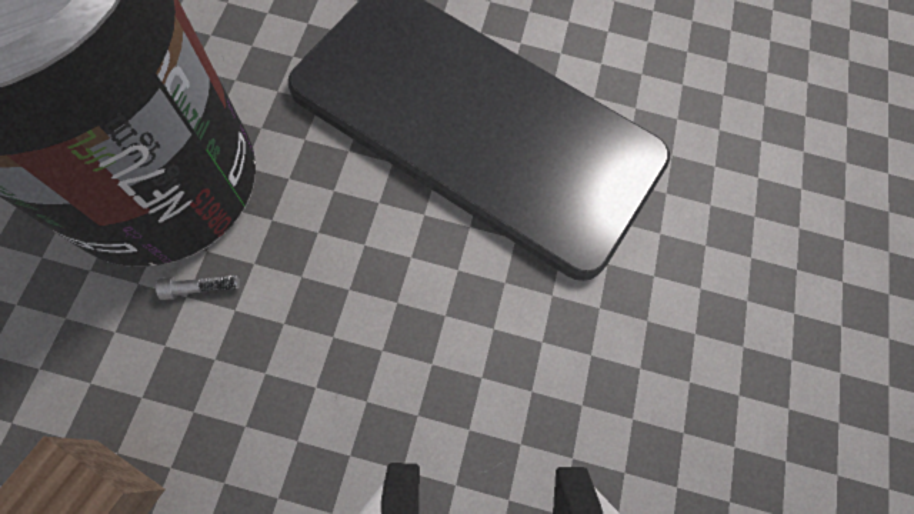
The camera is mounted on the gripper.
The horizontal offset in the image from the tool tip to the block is 11.3cm left.
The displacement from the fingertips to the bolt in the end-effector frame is 10.1cm left, 3.6cm up and 6.7cm forward.
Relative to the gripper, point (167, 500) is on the left.
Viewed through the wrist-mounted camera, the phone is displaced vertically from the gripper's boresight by 9.0cm up.
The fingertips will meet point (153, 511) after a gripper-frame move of 10.5cm left, 3.0cm down and 3.3cm forward.
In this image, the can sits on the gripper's left.
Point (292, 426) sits 8.1cm from the gripper's fingertips.
